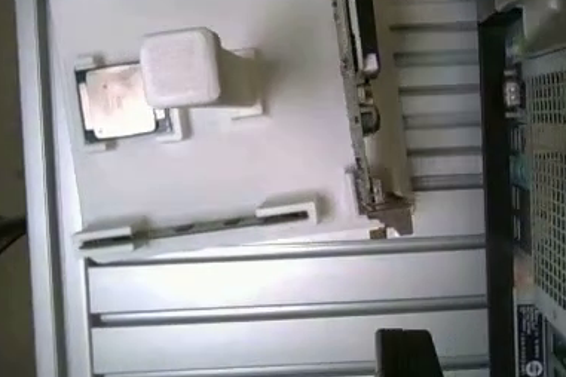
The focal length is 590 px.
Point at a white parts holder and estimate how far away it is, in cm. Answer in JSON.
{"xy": [239, 27], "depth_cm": 36.0}
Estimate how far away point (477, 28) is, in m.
0.36
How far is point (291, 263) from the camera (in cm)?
37.5
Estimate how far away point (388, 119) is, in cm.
35.9
